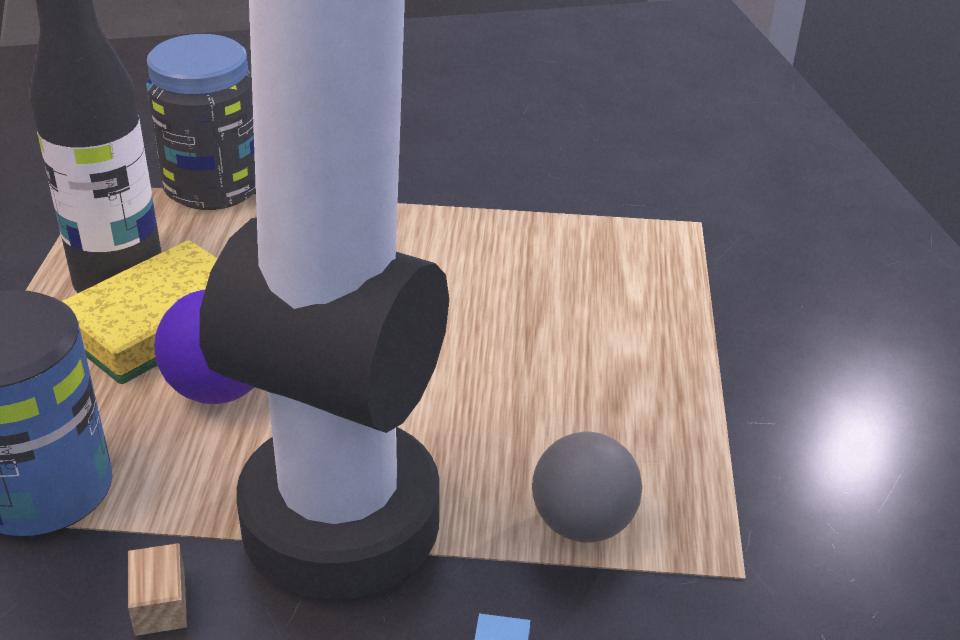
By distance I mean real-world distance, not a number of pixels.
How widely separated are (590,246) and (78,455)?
0.386 meters

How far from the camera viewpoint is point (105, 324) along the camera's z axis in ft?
2.364

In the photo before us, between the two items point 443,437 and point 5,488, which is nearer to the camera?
point 5,488

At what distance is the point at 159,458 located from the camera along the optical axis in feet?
2.201

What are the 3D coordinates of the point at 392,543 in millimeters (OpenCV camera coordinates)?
(-42, 108, 584)

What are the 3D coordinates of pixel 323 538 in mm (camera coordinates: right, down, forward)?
(-76, 106, 583)

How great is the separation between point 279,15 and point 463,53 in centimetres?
64.8

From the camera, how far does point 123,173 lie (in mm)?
731

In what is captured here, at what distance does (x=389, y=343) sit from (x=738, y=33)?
2.397 ft

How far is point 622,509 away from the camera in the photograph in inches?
23.67

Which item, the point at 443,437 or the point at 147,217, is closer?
the point at 443,437

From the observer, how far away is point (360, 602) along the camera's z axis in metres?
0.598

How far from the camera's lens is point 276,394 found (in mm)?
551

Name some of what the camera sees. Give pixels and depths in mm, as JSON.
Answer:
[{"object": "ball", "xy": [587, 487], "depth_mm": 595}]

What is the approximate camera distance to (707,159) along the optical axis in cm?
94.5

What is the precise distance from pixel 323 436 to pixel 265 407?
0.161m

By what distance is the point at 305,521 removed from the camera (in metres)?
0.591

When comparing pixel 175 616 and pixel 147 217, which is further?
pixel 147 217
